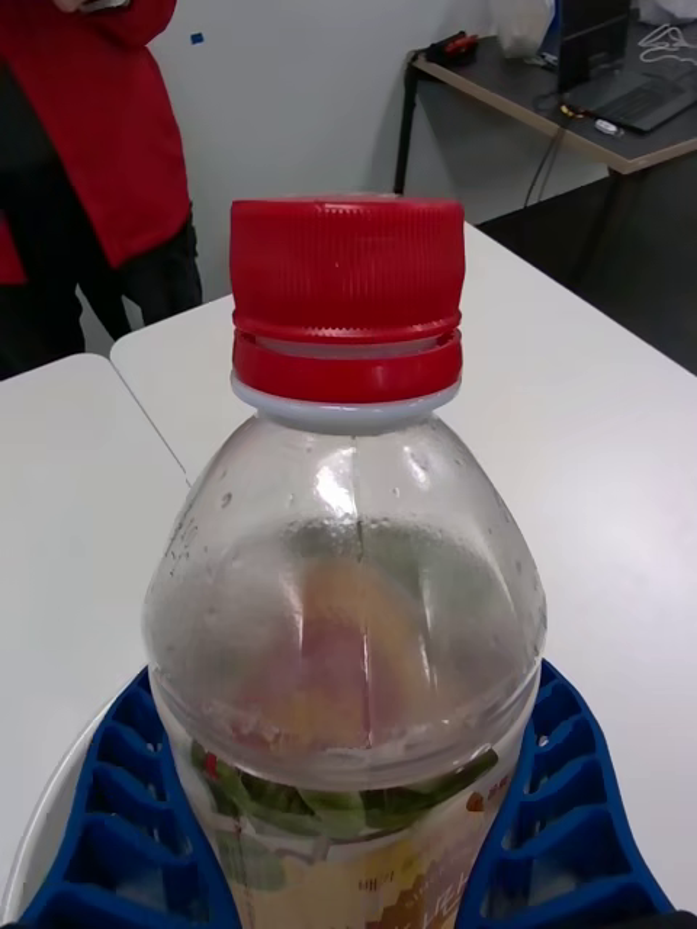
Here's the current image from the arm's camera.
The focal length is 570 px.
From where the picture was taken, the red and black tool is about 161.3 cm away.
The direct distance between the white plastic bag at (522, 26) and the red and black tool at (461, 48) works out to 18.6 cm.
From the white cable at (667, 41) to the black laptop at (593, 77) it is 44.3 cm.
